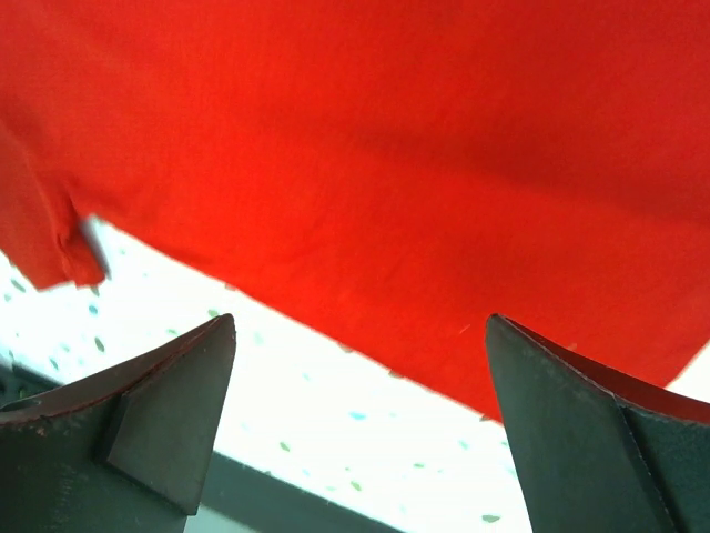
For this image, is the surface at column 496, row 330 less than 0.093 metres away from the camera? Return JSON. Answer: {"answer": false}
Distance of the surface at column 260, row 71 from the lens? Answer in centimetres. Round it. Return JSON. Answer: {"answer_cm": 22}
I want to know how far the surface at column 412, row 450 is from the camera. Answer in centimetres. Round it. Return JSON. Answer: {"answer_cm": 32}
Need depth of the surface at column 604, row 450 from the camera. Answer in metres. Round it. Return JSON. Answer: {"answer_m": 0.08}
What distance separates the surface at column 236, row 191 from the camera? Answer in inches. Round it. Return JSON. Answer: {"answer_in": 10}
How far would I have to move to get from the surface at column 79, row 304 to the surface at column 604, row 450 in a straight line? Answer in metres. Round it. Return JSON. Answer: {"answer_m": 0.43}
